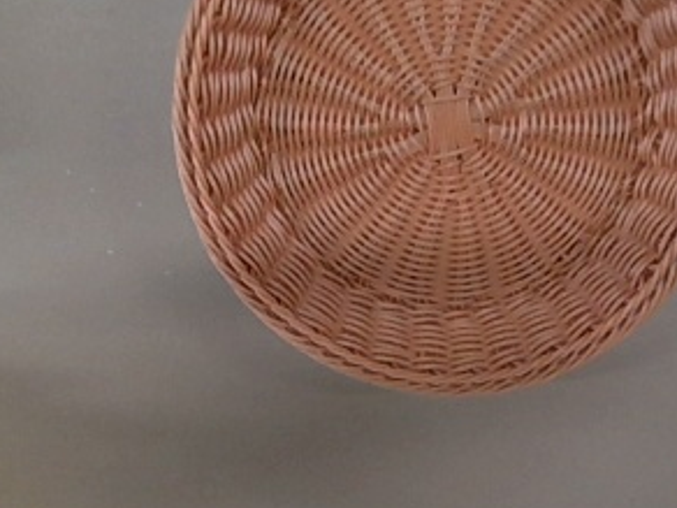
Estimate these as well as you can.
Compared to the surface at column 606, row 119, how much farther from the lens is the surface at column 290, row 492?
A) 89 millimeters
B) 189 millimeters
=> A) 89 millimeters
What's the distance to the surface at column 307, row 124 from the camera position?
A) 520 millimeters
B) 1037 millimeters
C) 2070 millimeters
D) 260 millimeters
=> A) 520 millimeters
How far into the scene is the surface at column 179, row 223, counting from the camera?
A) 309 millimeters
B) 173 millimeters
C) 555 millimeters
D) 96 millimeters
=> C) 555 millimeters
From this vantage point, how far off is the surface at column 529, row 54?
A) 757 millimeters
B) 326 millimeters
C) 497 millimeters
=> C) 497 millimeters
